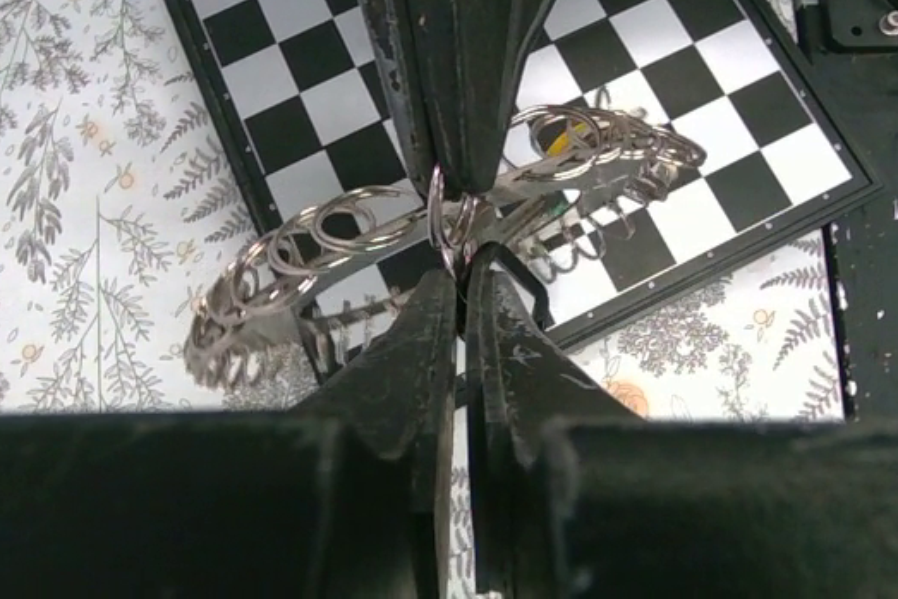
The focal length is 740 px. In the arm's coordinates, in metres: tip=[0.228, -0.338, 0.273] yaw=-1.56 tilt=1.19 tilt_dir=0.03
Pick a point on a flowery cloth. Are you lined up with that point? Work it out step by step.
Flowery cloth: pixel (0, 220)
Where the gripper would land if lowered vertically: (501, 380)
Offset right in the picture ≈ -0.293 m
Offset up in the picture ≈ 0.088 m
Picture right, in the arm's axes = (cos(yaw), sin(yaw)) = (cos(-1.56), sin(-1.56)) = (0.011, -1.000)
Picture up, in the arm's axes = (-sin(yaw), cos(yaw)) = (1.000, 0.011)
Move = offset right × picture right + offset up × picture up = -0.293 × (0.011, -1.000) + 0.088 × (1.000, 0.011) = (0.085, 0.294) m
Goal = tip + move = (0.228, -0.338) + (0.085, 0.294) = (0.313, -0.044) m
Length of the move = √(0.085² + 0.294²) = 0.306 m
Lined up (within 0.02 m)? 0.306 ≥ 0.02, so no
